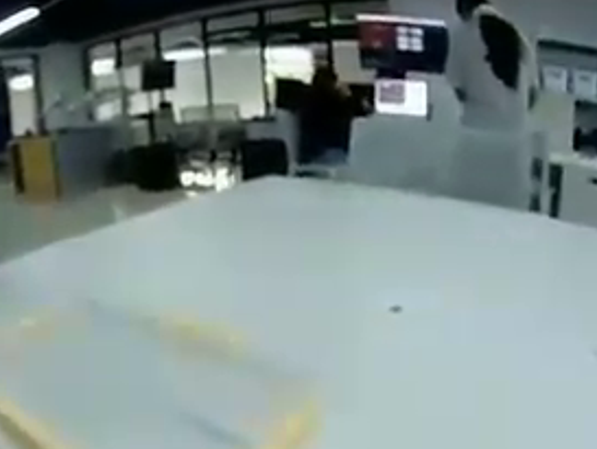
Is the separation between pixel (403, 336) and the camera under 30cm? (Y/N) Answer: N
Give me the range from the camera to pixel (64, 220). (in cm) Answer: 355
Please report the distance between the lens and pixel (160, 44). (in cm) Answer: 523
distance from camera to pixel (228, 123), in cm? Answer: 510
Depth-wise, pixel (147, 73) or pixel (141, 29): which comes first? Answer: pixel (147, 73)
